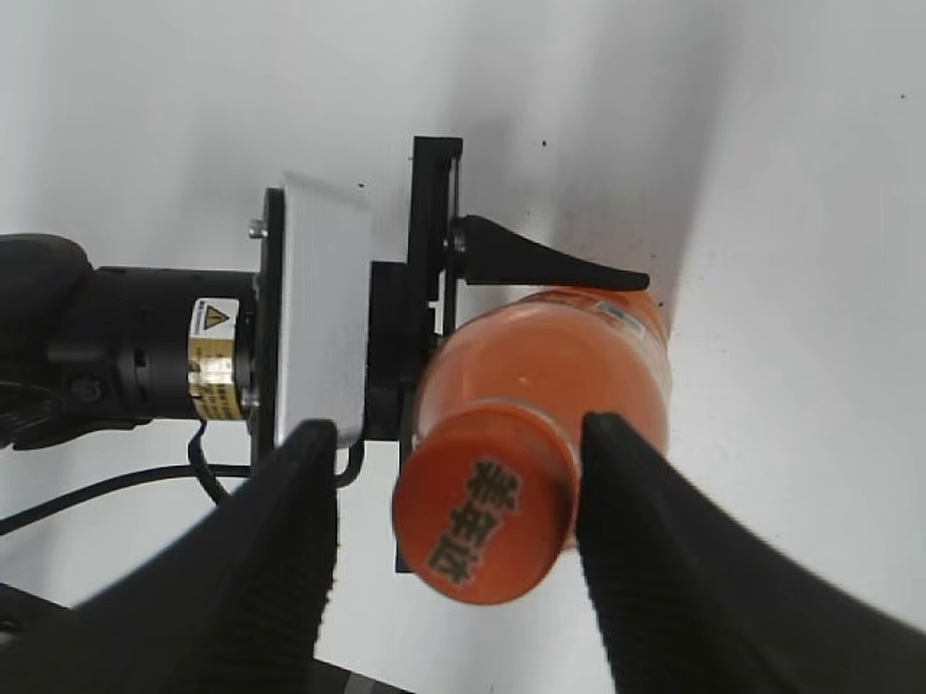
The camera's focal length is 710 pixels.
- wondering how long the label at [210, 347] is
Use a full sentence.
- The longest visible dimension of the label at [210, 347] is 42 millimetres.
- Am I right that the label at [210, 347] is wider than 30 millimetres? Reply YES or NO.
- NO
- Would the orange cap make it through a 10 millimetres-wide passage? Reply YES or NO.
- NO
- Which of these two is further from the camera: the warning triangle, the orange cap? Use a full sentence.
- Of the warning triangle and the orange cap, the camera is farther from the warning triangle.
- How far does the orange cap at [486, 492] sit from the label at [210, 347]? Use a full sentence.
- A string stretched from the label at [210, 347] to the orange cap at [486, 492] would measure 156 millimetres.
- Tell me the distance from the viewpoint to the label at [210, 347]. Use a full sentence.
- The estimated depth of the label at [210, 347] from the camera is 237 millimetres.
